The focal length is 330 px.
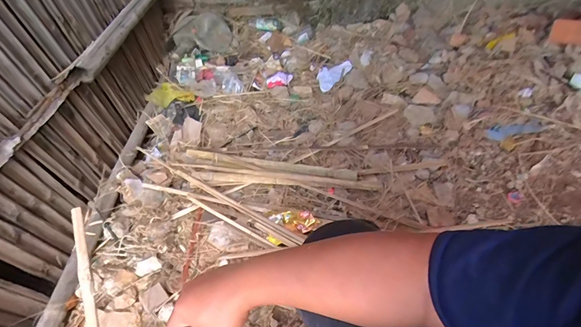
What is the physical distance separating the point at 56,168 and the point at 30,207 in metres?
0.118

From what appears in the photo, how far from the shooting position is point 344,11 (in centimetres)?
156.8

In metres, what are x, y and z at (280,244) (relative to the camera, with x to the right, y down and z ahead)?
(-0.027, 0.215, 0.875)

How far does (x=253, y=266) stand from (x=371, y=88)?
102.7 cm

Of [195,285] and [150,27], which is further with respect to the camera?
[150,27]

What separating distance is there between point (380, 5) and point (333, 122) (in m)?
0.898

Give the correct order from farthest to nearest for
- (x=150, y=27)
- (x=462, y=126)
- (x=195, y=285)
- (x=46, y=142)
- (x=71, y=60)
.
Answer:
(x=150, y=27) > (x=462, y=126) > (x=71, y=60) > (x=46, y=142) > (x=195, y=285)

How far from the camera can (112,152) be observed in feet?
3.532

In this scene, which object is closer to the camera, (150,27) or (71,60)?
(71,60)

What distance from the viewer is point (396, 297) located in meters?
0.353

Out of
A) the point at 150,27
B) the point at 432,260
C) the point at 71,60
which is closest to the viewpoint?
the point at 432,260

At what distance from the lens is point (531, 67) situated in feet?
3.950

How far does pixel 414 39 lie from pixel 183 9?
1.112m

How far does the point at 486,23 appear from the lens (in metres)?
1.484

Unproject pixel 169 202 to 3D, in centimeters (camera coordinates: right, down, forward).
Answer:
(-37.2, 11.9, 101.2)

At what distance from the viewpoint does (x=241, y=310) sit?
1.269ft

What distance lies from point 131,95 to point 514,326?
4.172 ft

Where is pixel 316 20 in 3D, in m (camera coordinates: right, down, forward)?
(0.119, -0.667, 1.539)

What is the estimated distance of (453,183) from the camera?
94.9 cm

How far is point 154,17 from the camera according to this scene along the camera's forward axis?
140.6 centimetres

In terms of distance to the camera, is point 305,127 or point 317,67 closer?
point 305,127

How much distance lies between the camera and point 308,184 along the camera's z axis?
98.8cm

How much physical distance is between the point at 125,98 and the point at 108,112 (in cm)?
11.1
